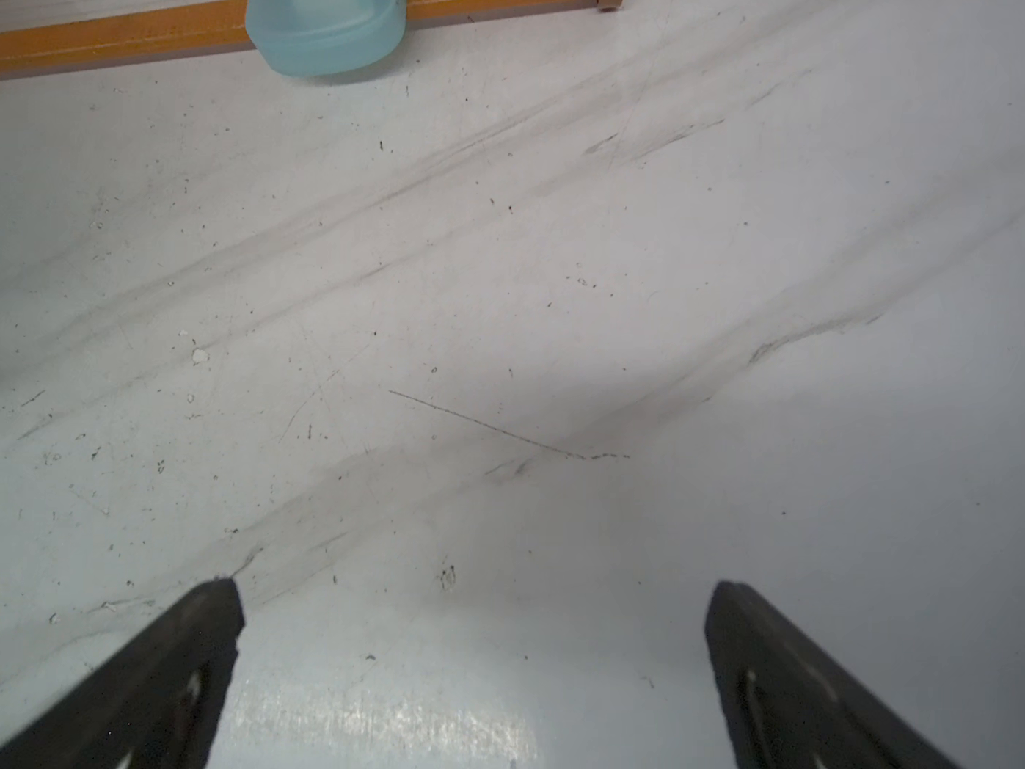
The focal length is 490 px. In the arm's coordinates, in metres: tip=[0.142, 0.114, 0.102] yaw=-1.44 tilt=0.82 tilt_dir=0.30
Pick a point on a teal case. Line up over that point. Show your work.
Teal case: pixel (323, 21)
Going straight down, the gripper lands at: (522, 566)
Offset right in the image ≈ -0.082 m
Offset up in the image ≈ 0.217 m
Image right, in the arm's axes = (cos(yaw), sin(yaw)) = (cos(-1.44), sin(-1.44)) = (0.130, -0.991)
Image up, in the arm's axes = (-sin(yaw), cos(yaw)) = (0.991, 0.130)
Move = offset right × image right + offset up × image up = -0.082 × (0.130, -0.991) + 0.217 × (0.991, 0.130) = (0.204, 0.109) m
Target = tip + move = (0.142, 0.114) + (0.204, 0.109) = (0.346, 0.223) m
Distance to move = √(0.204² + 0.109²) = 0.231 m
Lined up before moving (within 0.02 m)? 0.231 ≥ 0.02, so no
